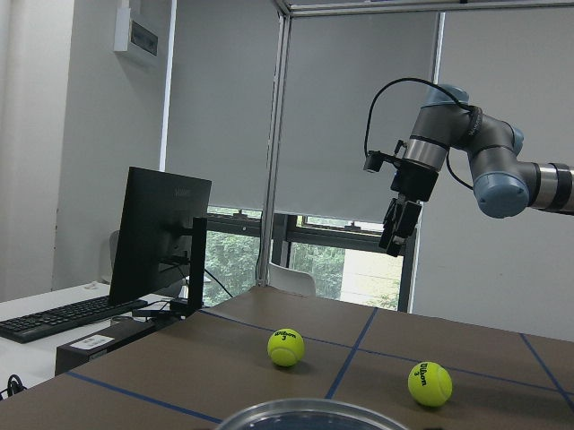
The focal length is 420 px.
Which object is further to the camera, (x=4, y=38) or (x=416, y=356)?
(x=4, y=38)

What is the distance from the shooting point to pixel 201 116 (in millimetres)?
2776

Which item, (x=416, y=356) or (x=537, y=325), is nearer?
(x=416, y=356)

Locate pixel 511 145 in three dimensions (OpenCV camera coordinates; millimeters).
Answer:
(398, -127, 737)

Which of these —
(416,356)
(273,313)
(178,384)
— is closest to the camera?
(178,384)

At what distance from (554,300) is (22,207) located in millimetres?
2831

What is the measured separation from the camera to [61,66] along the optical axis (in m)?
2.106

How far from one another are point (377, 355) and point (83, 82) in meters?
2.076

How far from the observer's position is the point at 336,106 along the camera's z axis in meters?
2.529

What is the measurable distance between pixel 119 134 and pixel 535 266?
243.5 centimetres

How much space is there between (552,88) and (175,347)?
2264mm

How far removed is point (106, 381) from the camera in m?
0.651

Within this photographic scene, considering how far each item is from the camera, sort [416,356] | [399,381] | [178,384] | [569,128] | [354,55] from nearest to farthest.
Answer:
[178,384] → [399,381] → [416,356] → [569,128] → [354,55]

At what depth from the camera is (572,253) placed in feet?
6.992

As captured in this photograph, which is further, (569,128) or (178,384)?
(569,128)

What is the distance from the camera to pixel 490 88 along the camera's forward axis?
7.309ft

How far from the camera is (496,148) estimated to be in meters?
0.728

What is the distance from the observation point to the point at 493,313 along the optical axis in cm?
224.1

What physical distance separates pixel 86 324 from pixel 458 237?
1.890 m

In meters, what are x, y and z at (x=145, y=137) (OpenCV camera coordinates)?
(-0.908, -0.510, 2.677)

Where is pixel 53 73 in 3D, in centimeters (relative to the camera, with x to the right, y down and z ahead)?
(-119.4, -73.6, 212.0)

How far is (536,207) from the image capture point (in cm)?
70.4

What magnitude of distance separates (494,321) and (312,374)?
1.853 metres
